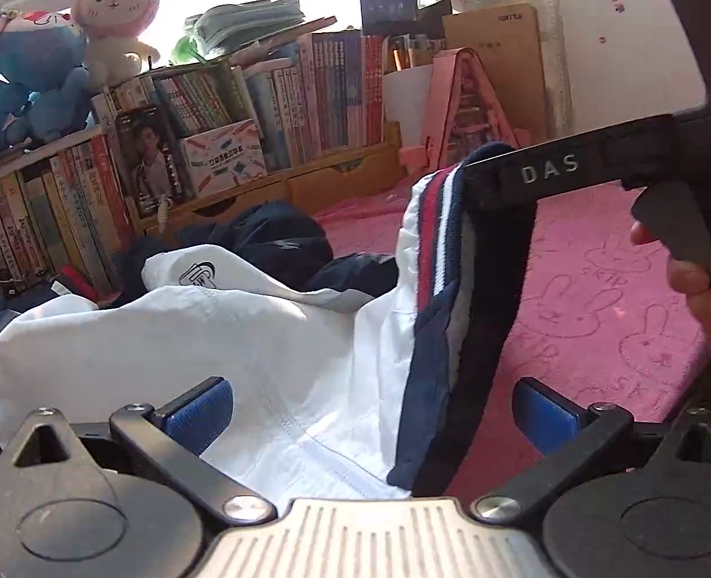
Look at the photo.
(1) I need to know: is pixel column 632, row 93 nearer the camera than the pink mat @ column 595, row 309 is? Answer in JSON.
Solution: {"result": false}
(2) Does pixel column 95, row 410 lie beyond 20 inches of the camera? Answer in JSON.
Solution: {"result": false}
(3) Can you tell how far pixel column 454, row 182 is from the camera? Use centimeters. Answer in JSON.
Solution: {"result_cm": 17.5}
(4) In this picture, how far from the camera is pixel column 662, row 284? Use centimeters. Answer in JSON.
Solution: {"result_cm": 33.0}
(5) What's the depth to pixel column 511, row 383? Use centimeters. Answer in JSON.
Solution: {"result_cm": 27.2}
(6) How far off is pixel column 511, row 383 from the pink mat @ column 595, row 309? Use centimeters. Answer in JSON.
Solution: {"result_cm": 11.9}
